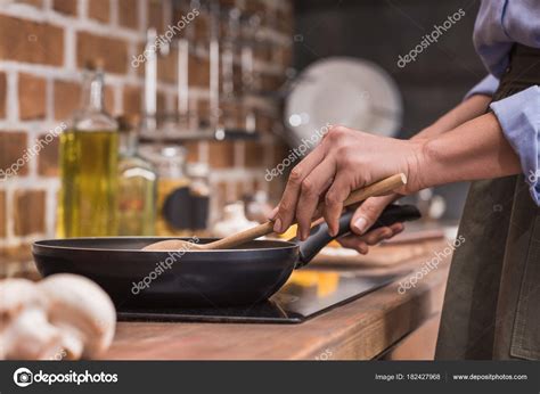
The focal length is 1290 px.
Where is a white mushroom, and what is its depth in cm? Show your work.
Pixel: (80, 314)
Edge pixels: (58, 275), (100, 352)
Apparent span = sqrt((100 - 58)^2 + (352 - 275)^2) = 88 px
Real span: about 6.5 cm
Depth = focal length * real span / apparent span = 1290 * 6.5 / 88 = 95.3 cm
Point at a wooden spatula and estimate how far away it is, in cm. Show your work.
Pixel: (268, 226)
Edge pixels: (142, 248), (405, 182)
Apparent span = sqrt((405 - 142)^2 + (248 - 182)^2) = 271 px
Real span: about 24.6 cm
Depth = focal length * real span / apparent span = 1290 * 24.6 / 271 = 117.1 cm
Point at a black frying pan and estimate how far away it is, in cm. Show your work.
Pixel: (193, 267)
Edge pixels: (42, 273), (418, 215)
Apparent span = sqrt((418 - 42)^2 + (273 - 215)^2) = 380 px
Real span: about 34.0 cm
Depth = focal length * real span / apparent span = 1290 * 34.0 / 380 = 115.4 cm
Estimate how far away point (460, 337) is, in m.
1.409
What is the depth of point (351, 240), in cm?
143.0
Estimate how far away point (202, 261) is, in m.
1.138
